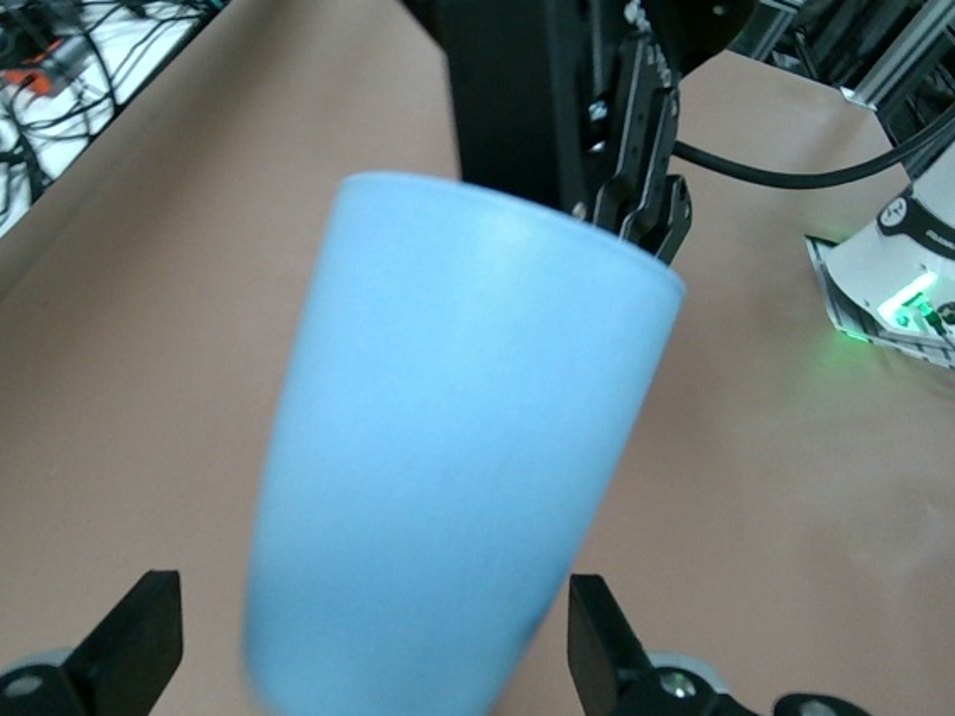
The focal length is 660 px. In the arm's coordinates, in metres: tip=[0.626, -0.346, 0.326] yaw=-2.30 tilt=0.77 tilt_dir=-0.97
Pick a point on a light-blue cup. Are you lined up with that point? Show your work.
Light-blue cup: at (484, 335)
Spot straight below the gripper: (378, 585)
Offset right in the image ≈ 0.012 m
Offset up in the image ≈ 0.035 m
Image right, in the arm's axes = (cos(yaw), sin(yaw)) = (cos(-2.30), sin(-2.30)) = (-0.666, -0.746)
Image up, in the arm's axes = (-sin(yaw), cos(yaw)) = (0.746, -0.666)
Move = offset right * image right + offset up * image up = 0.012 * (-0.666, -0.746) + 0.035 * (0.746, -0.666) = (0.018, -0.032) m
Goal = tip + move = (0.626, -0.346) + (0.018, -0.032) = (0.644, -0.378) m
Distance to move = sqrt(0.018^2 + (-0.032)^2) = 0.037 m
Lined up (within 0.02 m)? 0.037 >= 0.02, so no
